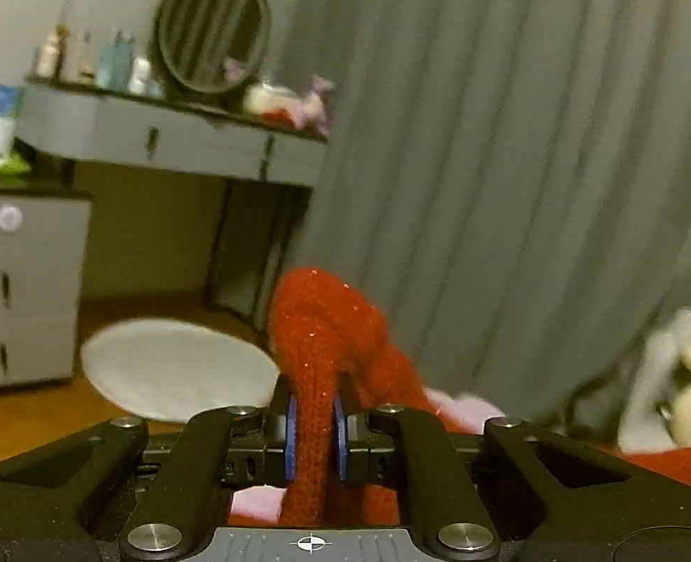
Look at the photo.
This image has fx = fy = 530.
**Question:** Compared with the grey curtain @ (x=518, y=72), is the point at (x=224, y=265) farther from the camera? Return a boolean.
**Answer:** True

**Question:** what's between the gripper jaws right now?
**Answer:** a red knitted item

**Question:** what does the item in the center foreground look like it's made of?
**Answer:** red knitted yarn, slightly sparkly

**Question:** please estimate depth for the point at (x=48, y=186)
[metres] Just the number.
**Answer:** 1.02

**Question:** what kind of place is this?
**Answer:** It looks like a bedroom with a vanity table and a long curtain.

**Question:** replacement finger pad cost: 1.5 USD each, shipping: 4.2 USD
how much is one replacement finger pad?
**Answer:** 1.5 USD

